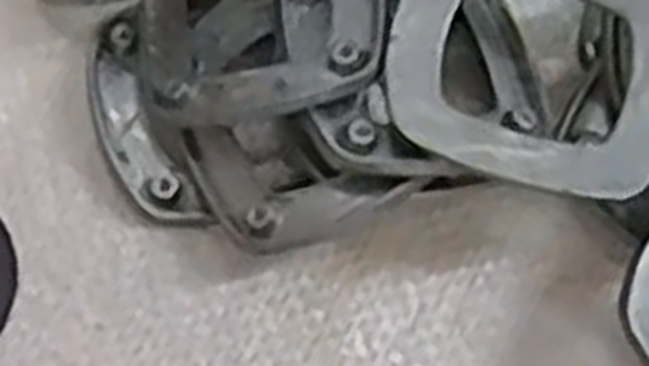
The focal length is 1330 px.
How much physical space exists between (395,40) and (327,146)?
2.7 centimetres

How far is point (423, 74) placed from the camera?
0.282 m

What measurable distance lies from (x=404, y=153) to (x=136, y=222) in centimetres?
6.4

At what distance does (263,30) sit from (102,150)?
4.6cm

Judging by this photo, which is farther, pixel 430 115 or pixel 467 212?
pixel 467 212

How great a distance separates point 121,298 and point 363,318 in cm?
5.4

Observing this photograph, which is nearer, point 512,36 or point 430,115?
point 430,115

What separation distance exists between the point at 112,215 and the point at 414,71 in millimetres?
75

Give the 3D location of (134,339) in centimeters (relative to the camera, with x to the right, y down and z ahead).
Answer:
(-4.1, 3.4, 29.2)

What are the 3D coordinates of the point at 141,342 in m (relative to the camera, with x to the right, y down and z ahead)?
(-0.040, 0.035, 0.292)

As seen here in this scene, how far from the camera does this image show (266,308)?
0.973 ft

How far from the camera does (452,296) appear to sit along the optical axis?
0.987ft

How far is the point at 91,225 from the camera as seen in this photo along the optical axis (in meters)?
0.298

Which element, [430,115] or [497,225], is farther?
[497,225]

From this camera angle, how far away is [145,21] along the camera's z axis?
306mm

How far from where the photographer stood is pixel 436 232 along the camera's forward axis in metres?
0.305

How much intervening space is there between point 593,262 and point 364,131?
0.064m

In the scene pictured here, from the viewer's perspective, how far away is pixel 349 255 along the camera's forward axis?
0.302 meters

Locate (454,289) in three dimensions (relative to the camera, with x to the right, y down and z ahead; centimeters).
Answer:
(2.9, 2.4, 30.1)

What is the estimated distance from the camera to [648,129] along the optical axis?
0.919 feet

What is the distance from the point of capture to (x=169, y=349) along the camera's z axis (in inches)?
11.49
